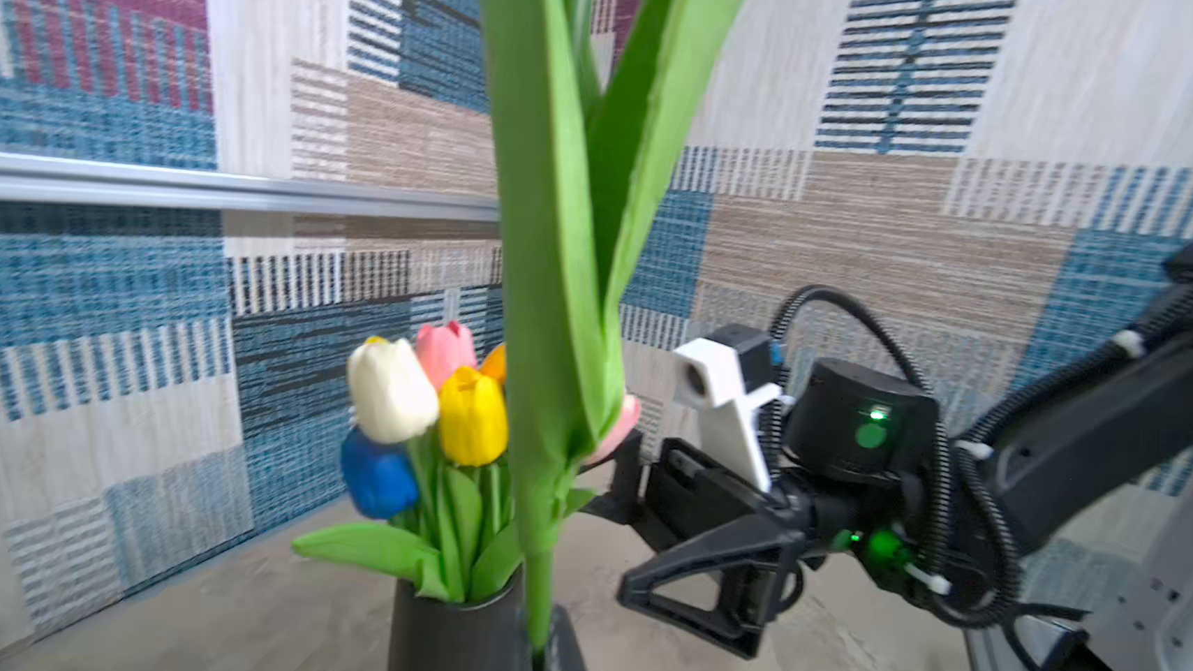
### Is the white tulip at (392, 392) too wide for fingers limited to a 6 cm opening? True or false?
false

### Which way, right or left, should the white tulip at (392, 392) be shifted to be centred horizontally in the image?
right

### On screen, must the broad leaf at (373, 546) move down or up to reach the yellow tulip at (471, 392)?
up

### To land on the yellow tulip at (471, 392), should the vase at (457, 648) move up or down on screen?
up

